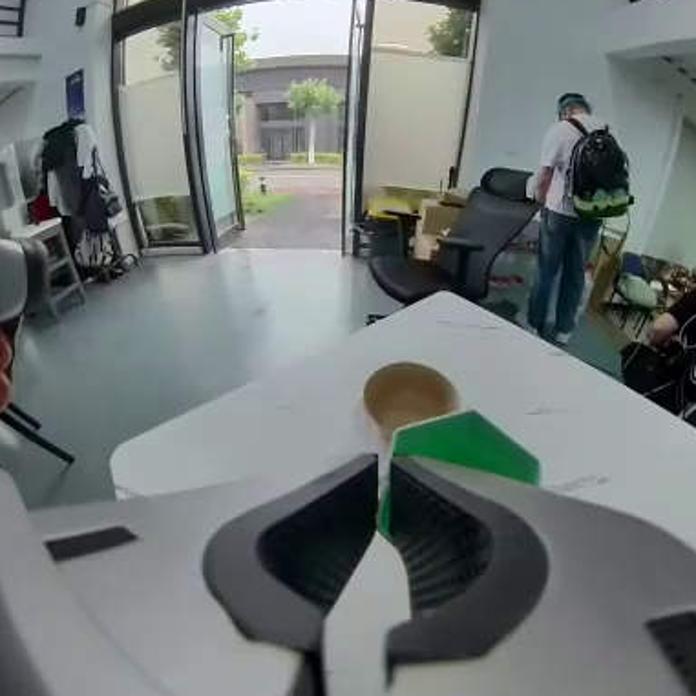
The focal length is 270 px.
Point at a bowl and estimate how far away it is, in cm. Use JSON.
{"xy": [408, 393], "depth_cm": 36.6}
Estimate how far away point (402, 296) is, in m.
1.271
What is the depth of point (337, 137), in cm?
241.0
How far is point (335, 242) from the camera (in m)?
2.860
